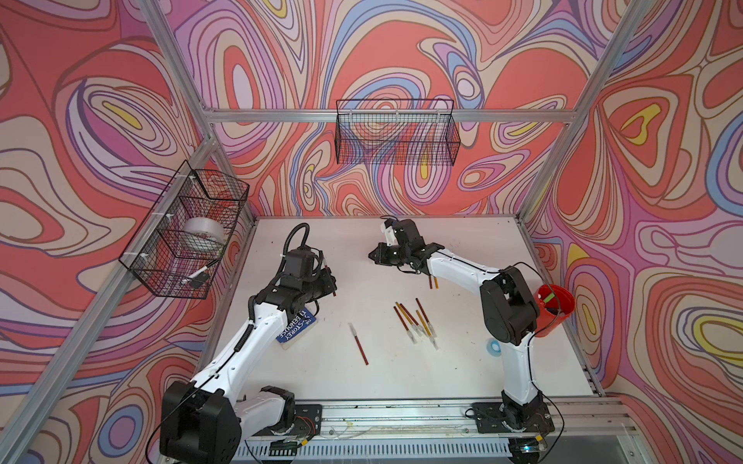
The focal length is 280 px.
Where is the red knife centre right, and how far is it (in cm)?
(432, 329), 90.6 cm
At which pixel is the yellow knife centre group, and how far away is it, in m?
(396, 303), 0.967 m
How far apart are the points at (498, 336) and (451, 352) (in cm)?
34.0
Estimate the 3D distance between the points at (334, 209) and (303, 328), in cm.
54.4
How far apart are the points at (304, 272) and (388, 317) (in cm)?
40.1
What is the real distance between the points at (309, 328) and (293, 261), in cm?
36.3
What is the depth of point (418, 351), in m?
0.87
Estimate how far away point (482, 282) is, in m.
0.56
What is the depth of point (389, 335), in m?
0.90
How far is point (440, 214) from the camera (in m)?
1.27
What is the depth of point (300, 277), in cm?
62.7
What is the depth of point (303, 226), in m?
0.65
